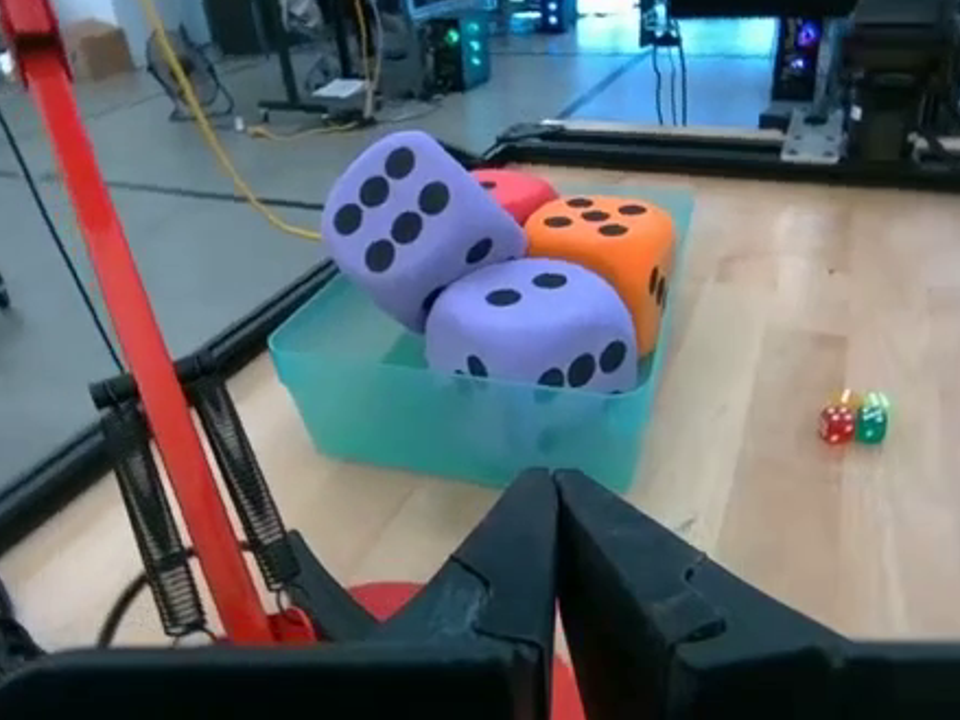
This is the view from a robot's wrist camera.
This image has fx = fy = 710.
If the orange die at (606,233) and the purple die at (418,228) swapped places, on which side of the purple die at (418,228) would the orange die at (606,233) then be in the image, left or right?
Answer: left
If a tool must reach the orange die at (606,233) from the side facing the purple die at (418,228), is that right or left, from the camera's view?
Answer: left
